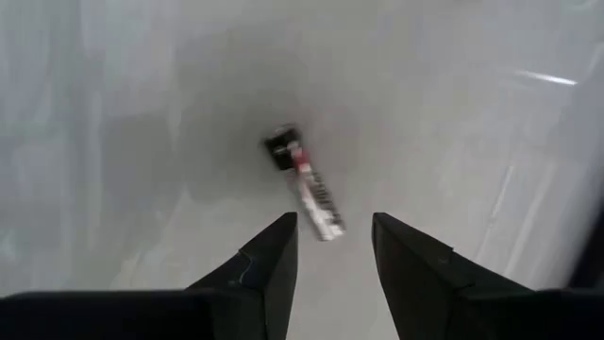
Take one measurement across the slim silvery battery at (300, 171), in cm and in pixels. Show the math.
Real size ≈ 5.3 cm
Edge pixels: (276, 129), (337, 236)
Size in pixels = √((337 - 276)² + (236 - 129)²) = 123 px
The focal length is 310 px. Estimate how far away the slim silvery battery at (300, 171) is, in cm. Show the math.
Depth = focal length × real size / size in pixels = 310 × 5.3 / 123 = 13.4 cm
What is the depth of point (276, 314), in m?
0.07
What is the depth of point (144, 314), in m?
0.04
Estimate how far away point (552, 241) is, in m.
0.18
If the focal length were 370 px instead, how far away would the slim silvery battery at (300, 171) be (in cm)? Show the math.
Depth = focal length × real size / size in pixels = 370 × 5.3 / 123 = 15.9 cm
